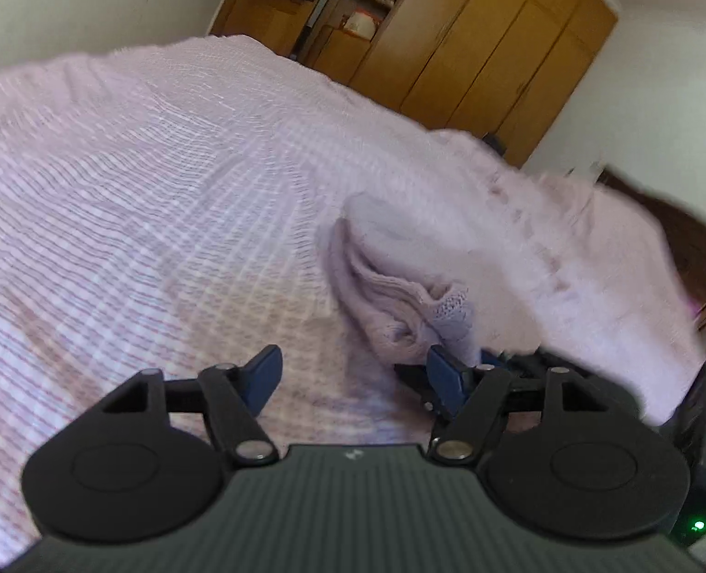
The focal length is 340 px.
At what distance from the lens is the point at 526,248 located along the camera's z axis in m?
0.751

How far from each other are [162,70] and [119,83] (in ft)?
0.577

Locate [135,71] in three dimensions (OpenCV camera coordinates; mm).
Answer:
(-360, -347, 394)

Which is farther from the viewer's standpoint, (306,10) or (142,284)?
(306,10)

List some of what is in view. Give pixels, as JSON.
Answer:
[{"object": "sock", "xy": [396, 302]}]

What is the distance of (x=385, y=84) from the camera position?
2527 millimetres

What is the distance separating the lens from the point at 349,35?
7.822 feet

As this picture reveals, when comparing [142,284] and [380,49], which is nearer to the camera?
[142,284]

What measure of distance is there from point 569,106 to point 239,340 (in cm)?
375.5

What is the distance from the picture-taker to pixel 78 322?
0.434 feet

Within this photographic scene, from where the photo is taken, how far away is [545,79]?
2486mm

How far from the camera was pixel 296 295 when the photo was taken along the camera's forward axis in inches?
9.44

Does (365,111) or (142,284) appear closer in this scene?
(142,284)

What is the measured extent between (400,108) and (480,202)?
2243mm

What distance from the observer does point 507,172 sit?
1.410 meters

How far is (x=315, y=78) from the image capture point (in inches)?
40.96

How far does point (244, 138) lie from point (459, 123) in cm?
294.1

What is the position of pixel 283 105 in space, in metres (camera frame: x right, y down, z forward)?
(-0.134, -0.348, 0.587)
